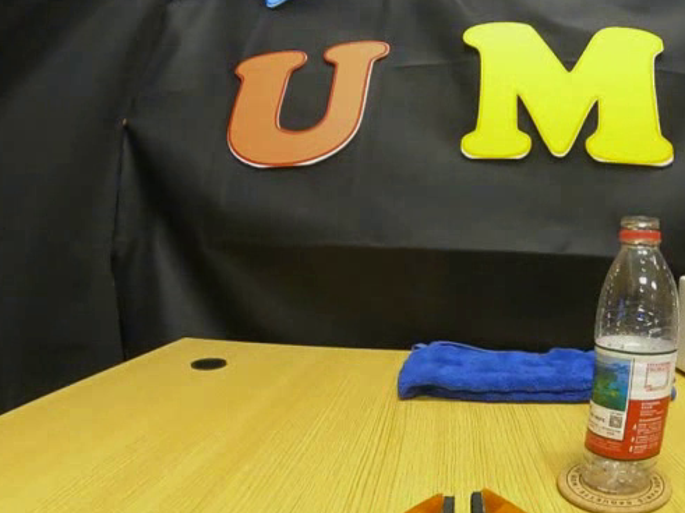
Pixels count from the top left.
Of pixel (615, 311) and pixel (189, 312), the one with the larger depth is pixel (189, 312).
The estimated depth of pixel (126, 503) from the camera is 9.4 inches.
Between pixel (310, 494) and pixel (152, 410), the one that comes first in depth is pixel (310, 494).
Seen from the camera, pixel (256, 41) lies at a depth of 33.5 inches.
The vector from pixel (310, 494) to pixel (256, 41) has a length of 36.8 inches.
